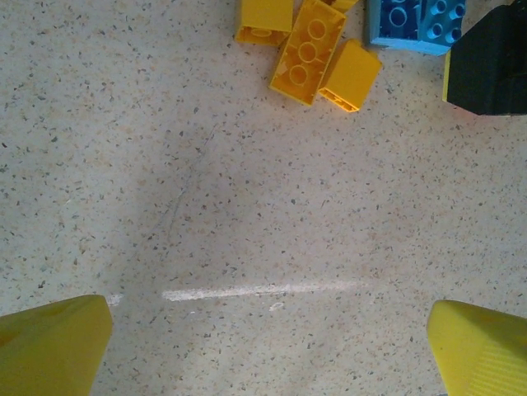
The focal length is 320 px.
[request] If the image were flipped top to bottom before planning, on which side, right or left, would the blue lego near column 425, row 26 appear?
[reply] Right
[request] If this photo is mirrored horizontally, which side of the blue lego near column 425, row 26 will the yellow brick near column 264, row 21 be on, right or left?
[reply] Right
